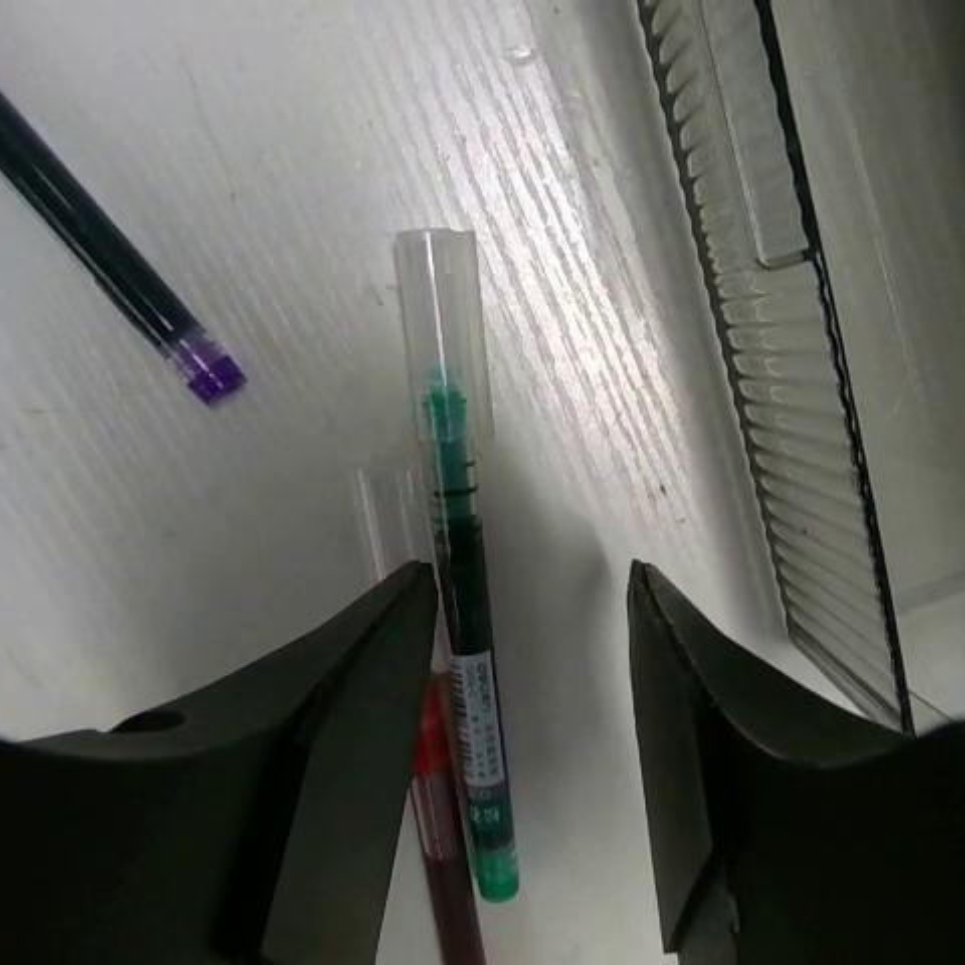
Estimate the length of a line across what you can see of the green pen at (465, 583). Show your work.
Physical size ≈ 14.3 cm
Endpoints: (434, 229), (494, 900)
Apparent size = √((494 − 434)² + (900 − 229)²) = 674 px
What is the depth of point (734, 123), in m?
0.128
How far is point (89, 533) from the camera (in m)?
0.154
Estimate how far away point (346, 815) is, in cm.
9.1
